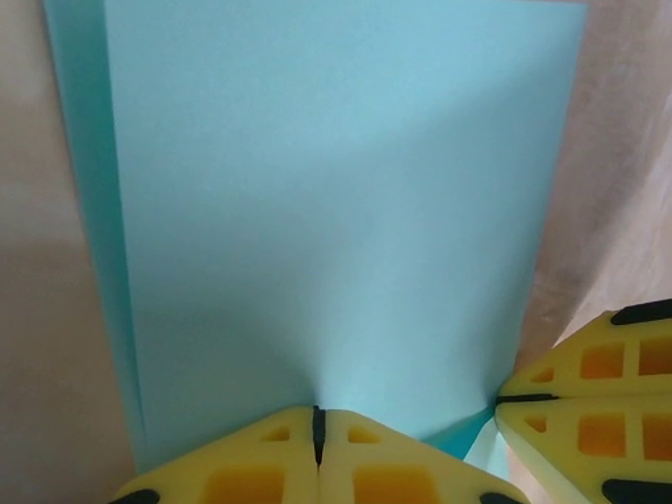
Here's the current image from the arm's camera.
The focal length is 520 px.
(1) distance camera pixel <504, 494>
Solution: 2.5 inches
(2) Quick one: depth of pixel <42, 309>?
Solution: 2.4 inches
(3) Give me the depth of pixel <224, 390>.
Solution: 3.2 inches
(4) what's the real distance pixel <504, 494> to pixel <113, 174>
Solution: 2.4 inches
